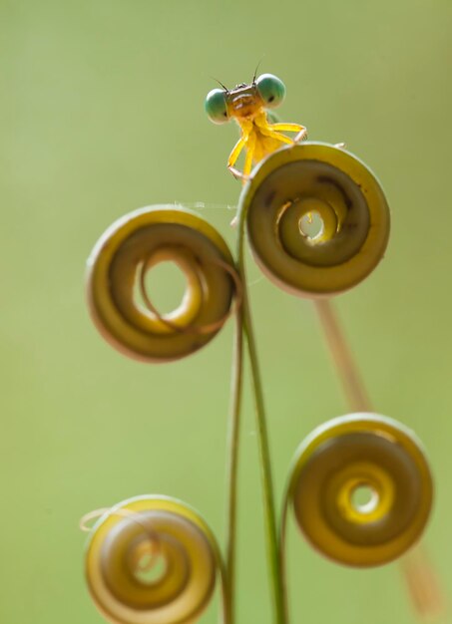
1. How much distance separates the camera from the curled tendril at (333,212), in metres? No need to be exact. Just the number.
0.06
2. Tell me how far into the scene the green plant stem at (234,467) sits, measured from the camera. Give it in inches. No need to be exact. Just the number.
2
